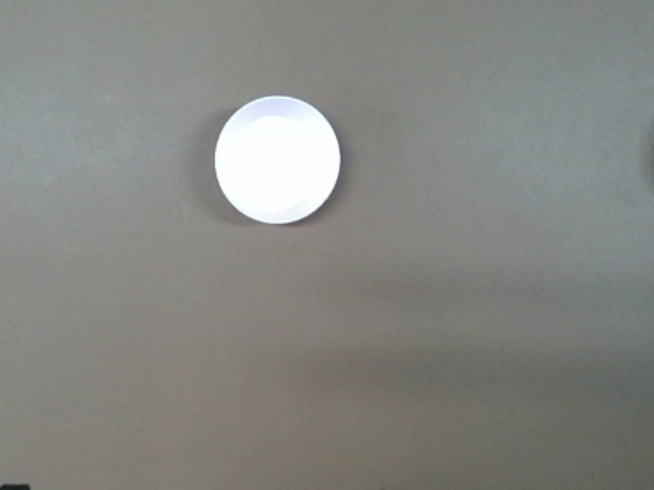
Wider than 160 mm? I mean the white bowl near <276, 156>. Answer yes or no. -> no
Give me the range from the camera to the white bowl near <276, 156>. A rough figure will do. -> That's 24 in.
